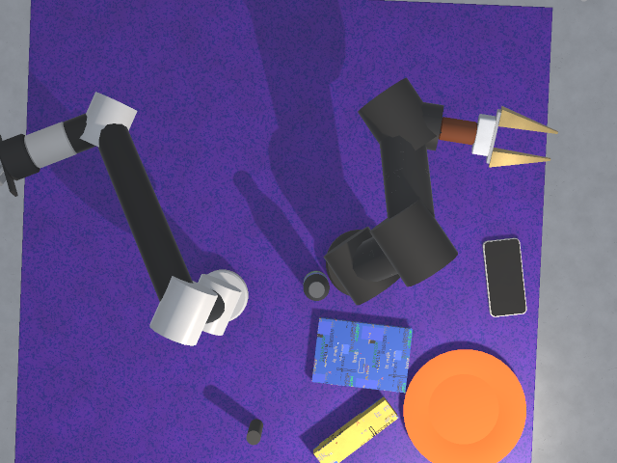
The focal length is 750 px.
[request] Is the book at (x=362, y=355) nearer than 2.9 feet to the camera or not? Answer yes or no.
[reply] no
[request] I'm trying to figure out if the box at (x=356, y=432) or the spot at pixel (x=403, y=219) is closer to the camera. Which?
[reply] spot at pixel (x=403, y=219)
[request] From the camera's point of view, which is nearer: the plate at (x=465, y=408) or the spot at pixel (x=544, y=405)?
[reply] plate at (x=465, y=408)
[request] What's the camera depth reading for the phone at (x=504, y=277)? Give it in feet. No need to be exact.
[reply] 5
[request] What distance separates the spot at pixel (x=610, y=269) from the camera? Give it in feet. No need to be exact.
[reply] 7
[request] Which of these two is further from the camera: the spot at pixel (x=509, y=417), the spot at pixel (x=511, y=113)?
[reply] spot at pixel (x=509, y=417)
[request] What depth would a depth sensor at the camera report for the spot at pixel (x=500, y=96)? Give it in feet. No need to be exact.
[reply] 5
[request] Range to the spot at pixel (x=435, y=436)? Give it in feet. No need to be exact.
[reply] 5
